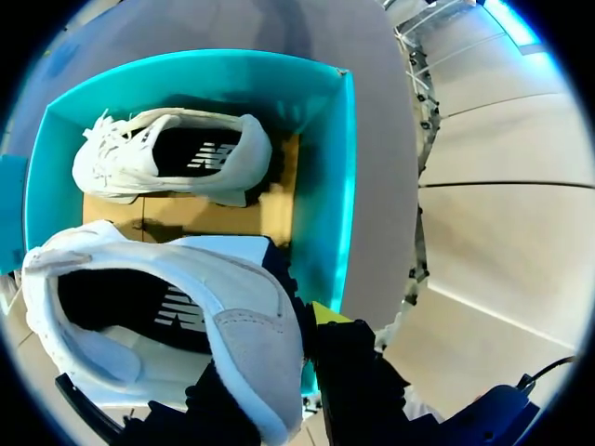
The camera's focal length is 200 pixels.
Pixel x=429, y=244 is at a depth of 44.6 inches.
From the viewpoint of this photo, pixel x=283, y=112 is 7.7 inches away.
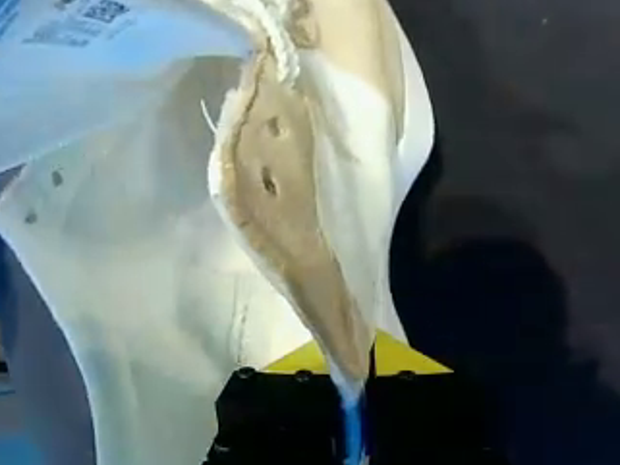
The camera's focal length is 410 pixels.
Pixel x=479, y=114 is at a depth of 7.4 inches.
From the viewpoint of this photo, pixel x=582, y=176 is 6.6 inches away.
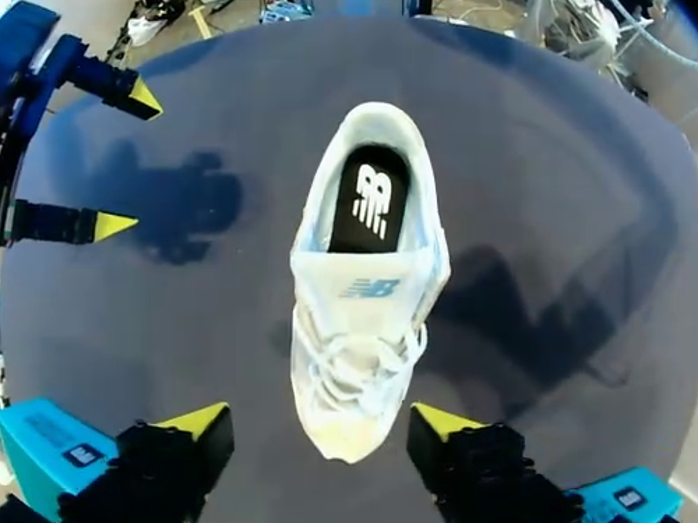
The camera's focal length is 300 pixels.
Pixel x=193, y=380 is at a depth of 11.0 inches.
From the viewpoint of this photo, pixel x=257, y=416 is 10.6 inches away.
